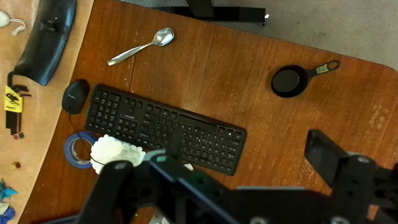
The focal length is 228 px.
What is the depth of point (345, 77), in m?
0.59
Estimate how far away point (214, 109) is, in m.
0.64
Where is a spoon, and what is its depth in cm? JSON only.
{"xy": [139, 46], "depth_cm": 62.4}
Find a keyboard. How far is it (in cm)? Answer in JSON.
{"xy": [163, 126], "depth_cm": 64.3}
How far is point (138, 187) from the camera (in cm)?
11.2
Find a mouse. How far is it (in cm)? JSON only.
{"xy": [75, 96], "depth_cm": 64.2}
